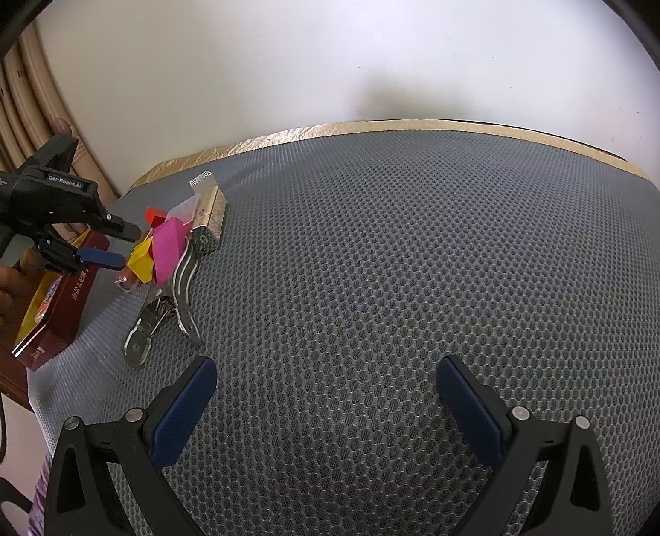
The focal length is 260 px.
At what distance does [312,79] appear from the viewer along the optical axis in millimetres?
381

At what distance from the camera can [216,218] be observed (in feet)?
0.774

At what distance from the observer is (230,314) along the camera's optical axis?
0.171 m

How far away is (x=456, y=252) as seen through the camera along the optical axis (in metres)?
0.160

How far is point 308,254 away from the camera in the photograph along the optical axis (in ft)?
0.633

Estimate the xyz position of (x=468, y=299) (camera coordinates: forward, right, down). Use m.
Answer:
(0.134, 0.078, 0.018)

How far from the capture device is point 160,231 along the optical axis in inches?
8.15

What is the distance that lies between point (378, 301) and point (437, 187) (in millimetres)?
126

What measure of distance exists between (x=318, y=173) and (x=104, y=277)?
330 mm

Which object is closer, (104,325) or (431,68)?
(104,325)

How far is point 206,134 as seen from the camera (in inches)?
20.01

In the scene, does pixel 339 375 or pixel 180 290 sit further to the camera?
pixel 180 290

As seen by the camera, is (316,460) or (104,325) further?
(104,325)

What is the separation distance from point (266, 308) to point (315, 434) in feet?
0.285

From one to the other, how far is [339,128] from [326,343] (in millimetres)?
336

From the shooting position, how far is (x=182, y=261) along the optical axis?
0.195 m

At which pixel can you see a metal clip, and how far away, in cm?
[161,316], 17.9 cm

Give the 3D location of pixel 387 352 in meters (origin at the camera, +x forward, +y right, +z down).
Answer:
(0.130, 0.030, 0.043)
